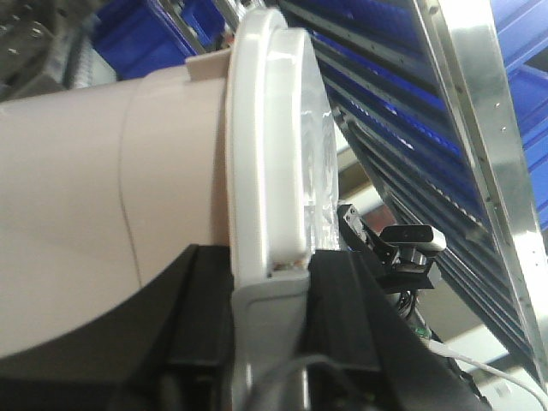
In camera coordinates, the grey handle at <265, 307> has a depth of 10 cm.
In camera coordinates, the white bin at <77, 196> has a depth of 13 cm.
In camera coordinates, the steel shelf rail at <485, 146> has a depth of 71 cm.
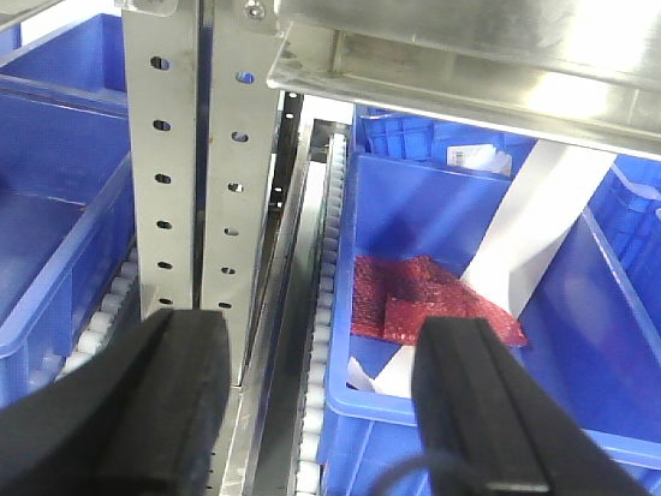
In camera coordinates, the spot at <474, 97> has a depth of 30 cm.
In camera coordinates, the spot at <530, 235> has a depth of 82 cm.
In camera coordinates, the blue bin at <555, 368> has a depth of 80 cm.
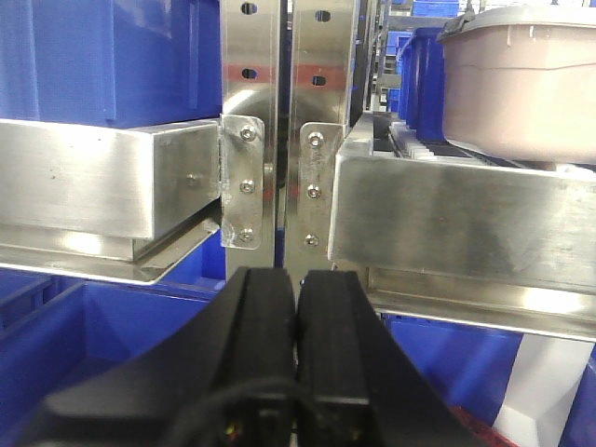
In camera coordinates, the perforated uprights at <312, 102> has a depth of 38 cm.
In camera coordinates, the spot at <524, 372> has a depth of 83 cm.
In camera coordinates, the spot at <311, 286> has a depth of 10 cm.
